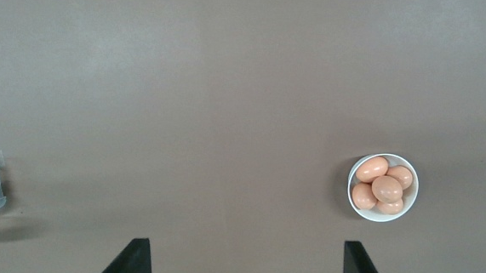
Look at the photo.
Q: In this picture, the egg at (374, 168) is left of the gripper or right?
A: right
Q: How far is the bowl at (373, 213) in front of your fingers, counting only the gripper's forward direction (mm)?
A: ~378 mm
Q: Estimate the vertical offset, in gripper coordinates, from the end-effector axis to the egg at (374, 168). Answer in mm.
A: down 52 mm
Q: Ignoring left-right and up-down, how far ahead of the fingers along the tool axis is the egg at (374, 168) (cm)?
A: ~37.8 cm
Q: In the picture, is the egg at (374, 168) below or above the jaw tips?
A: above
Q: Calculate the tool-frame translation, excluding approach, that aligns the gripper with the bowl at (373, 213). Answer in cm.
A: right 18.6 cm, down 13.1 cm
